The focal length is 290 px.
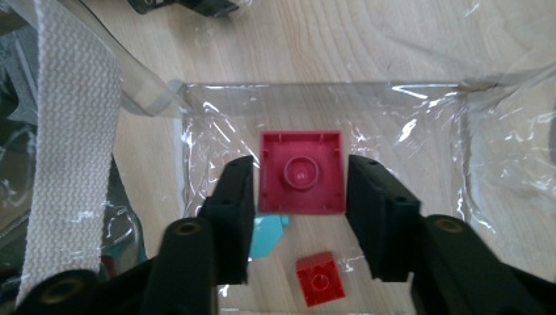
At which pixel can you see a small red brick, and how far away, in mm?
[319,278], 224 mm

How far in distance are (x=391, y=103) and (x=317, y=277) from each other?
0.152m

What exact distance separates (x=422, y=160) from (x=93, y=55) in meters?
0.229

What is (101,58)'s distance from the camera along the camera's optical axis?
0.104m

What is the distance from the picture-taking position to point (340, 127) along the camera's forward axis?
235 mm

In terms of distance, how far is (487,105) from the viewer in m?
0.227

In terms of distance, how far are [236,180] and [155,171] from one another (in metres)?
0.185

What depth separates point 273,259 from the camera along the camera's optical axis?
0.800ft

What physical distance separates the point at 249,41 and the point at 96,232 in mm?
181

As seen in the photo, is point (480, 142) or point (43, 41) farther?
point (480, 142)

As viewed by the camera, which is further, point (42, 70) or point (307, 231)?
point (307, 231)

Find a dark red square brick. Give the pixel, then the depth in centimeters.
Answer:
[302,172], 10.4 centimeters

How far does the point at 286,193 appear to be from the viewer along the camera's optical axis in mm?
104

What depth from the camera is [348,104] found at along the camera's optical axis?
23.3 cm

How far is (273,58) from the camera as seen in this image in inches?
9.27

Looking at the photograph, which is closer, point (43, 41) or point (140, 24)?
point (43, 41)

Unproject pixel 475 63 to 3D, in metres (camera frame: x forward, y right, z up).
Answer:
(0.226, 0.158, 0.075)

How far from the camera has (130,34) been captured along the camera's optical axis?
24.2cm

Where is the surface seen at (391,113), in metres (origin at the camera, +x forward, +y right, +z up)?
(0.232, 0.093, 0.036)
